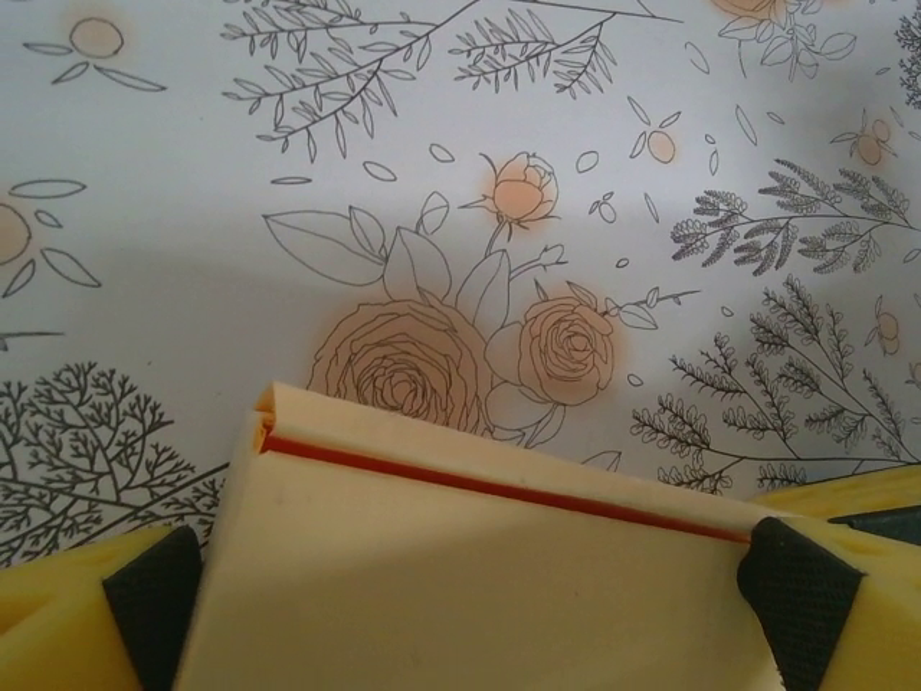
Operator: whats the distance gripper tips -> the box near (475, 577)
Write numbers in words.
Robot: two centimetres
